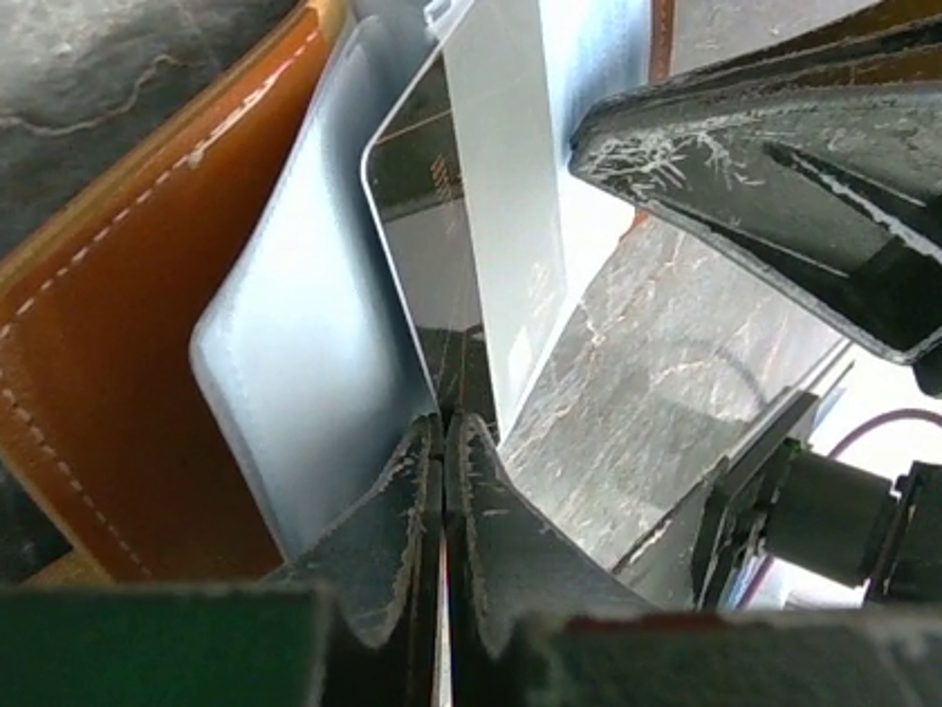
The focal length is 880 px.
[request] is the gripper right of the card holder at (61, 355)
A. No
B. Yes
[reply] B. Yes
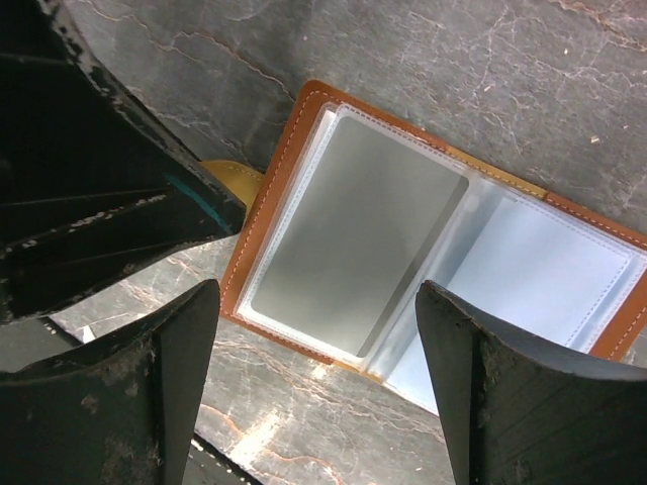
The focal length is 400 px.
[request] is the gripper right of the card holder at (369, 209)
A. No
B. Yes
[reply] A. No
